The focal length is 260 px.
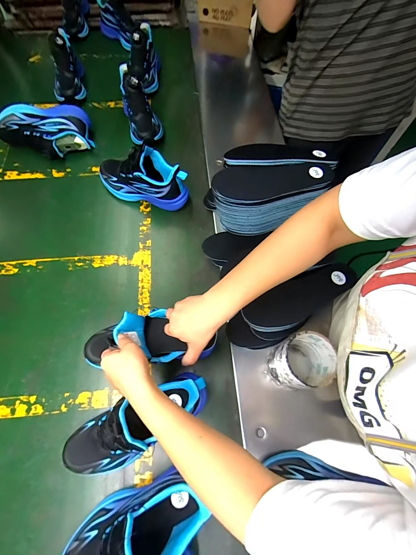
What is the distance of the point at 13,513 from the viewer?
421 mm

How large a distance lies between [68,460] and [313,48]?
97.8cm

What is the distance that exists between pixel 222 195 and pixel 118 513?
542 mm

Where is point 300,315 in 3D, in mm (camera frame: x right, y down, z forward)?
(178, 73, 499)

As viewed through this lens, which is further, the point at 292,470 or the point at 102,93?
the point at 102,93

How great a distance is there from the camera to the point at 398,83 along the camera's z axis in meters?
0.62

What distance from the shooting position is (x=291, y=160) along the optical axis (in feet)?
1.70

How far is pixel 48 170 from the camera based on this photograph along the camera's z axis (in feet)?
2.38

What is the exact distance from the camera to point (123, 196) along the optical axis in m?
0.69

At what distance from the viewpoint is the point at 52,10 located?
1.01 meters

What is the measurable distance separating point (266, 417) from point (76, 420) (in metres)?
0.42

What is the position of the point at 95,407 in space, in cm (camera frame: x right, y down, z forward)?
(-21.1, 24.4, 48.8)

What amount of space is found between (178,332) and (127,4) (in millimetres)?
1374

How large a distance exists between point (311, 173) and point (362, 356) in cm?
39.0

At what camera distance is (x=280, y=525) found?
21.9 centimetres

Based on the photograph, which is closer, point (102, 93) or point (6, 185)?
point (6, 185)

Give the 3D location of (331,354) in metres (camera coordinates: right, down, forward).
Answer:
(0.197, 0.123, 0.415)

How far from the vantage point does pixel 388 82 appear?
24.51 inches

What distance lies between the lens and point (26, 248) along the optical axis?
63.3 cm

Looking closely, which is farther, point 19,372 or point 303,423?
point 303,423

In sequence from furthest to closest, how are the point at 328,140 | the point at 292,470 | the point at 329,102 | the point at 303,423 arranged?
the point at 328,140 > the point at 329,102 > the point at 303,423 > the point at 292,470

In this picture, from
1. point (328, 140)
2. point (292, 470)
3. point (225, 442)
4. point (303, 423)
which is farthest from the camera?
point (328, 140)

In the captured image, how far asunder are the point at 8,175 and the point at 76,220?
0.25 metres
